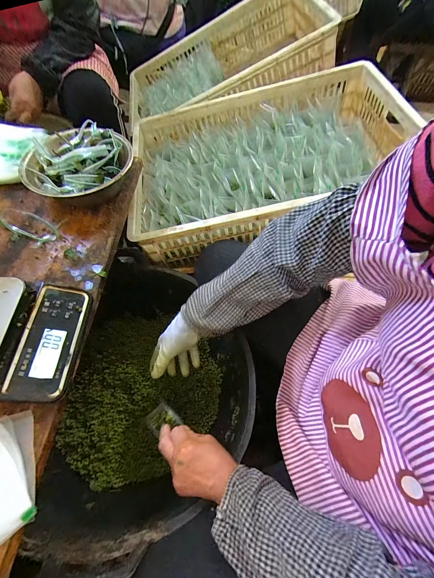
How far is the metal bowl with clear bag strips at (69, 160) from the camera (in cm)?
46.0
